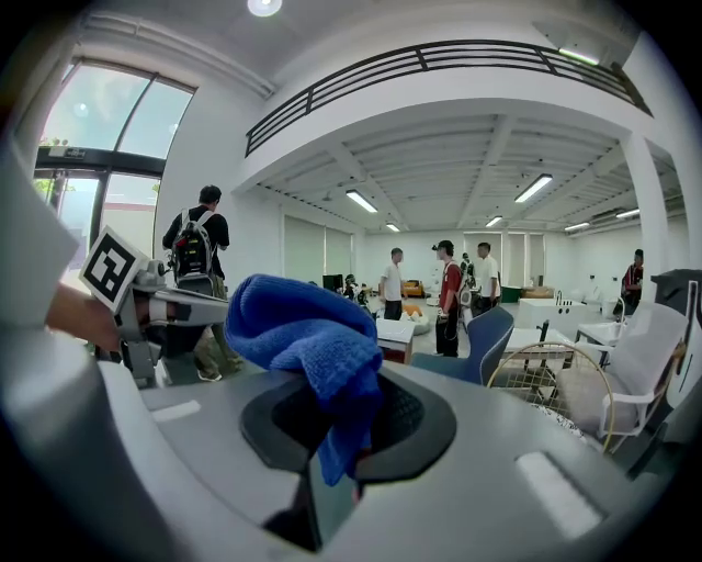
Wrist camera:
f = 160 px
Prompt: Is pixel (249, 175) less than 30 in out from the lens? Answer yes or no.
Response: No.

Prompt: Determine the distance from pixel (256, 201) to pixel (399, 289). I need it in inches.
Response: 124.8 in.

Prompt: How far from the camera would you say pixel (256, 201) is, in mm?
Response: 2819 mm.

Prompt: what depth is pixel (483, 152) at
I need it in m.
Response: 1.577 m.

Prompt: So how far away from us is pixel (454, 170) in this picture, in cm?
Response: 220.3 cm.

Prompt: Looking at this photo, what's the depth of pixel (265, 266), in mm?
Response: 3170 mm.

